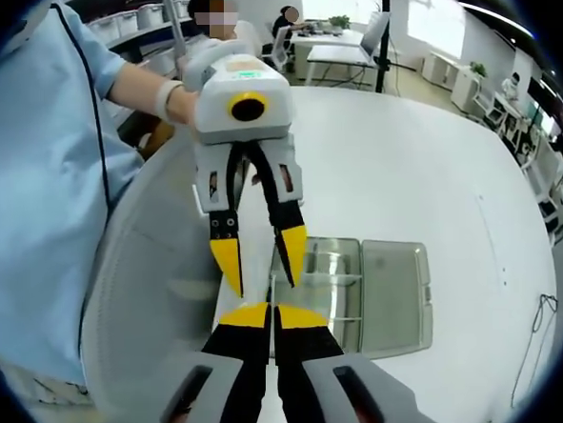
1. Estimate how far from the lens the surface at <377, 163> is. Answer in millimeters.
It's roughly 399 millimeters from the lens.
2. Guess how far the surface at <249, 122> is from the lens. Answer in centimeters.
Its depth is about 13.6 centimeters.
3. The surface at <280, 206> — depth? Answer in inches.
About 6.3 inches from the camera.
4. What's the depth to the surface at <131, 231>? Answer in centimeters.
21.3 centimeters from the camera.
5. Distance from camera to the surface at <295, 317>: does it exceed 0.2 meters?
No
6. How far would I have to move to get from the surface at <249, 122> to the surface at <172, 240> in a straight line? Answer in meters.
Around 0.224 meters.
